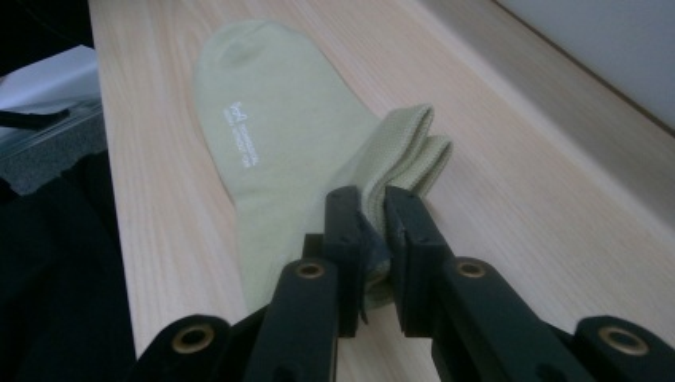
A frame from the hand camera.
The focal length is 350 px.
From where this photo was taken, how far away is the sock @ (x=271, y=152) (meters)?
Answer: 0.172 meters
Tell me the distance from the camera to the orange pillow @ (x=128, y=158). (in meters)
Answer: not in this picture
the depth at point (x=293, y=131) (meters)?
Answer: 0.177 meters
